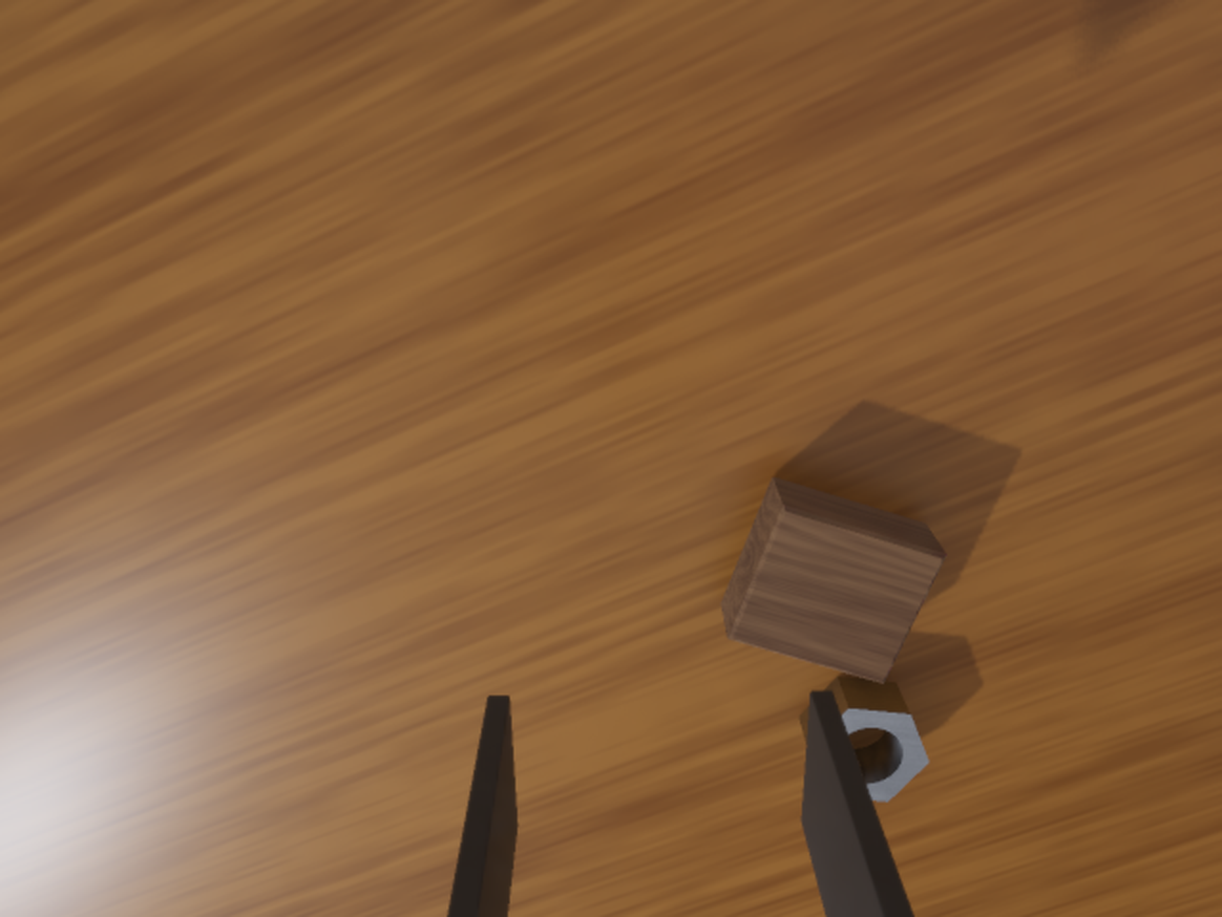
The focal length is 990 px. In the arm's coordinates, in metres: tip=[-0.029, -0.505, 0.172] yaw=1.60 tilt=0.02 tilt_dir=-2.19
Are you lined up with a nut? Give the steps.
Nut: at (888, 751)
Spot straight below the gripper: (645, 505)
Gap right in the picture ≈ 0.059 m
Gap up in the picture ≈ -0.064 m
Picture right, in the arm's axes = (cos(yaw), sin(yaw)) = (cos(1.60), sin(1.60)) = (-0.029, 1.000)
Picture up, in the arm's axes = (-sin(yaw), cos(yaw)) = (-1.000, -0.029)
Move = gap right * picture right + gap up * picture up = 0.059 * (-0.029, 1.000) + (-0.064) * (-1.000, -0.029) = (0.062, 0.061) m
Target = tip + move = (-0.029, -0.505) + (0.062, 0.061) = (0.033, -0.444) m
Distance to move = sqrt(0.062^2 + 0.061^2) = 0.087 m
Lined up (within 0.02 m)? 0.087 >= 0.02, so no
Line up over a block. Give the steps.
Block: at (829, 581)
Spot straight below the gripper: (645, 505)
Gap right in the picture ≈ 0.040 m
Gap up in the picture ≈ -0.010 m
Picture right, in the arm's axes = (cos(yaw), sin(yaw)) = (cos(1.60), sin(1.60)) = (-0.029, 1.000)
Picture up, in the arm's axes = (-sin(yaw), cos(yaw)) = (-1.000, -0.029)
Move = gap right * picture right + gap up * picture up = 0.040 * (-0.029, 1.000) + (-0.010) * (-1.000, -0.029) = (0.009, 0.040) m
Target = tip + move = (-0.029, -0.505) + (0.009, 0.040) = (-0.020, -0.465) m
Distance to move = sqrt(0.009^2 + 0.040^2) = 0.041 m
Lined up before moving (within 0.02 m)? 0.041 >= 0.02, so no
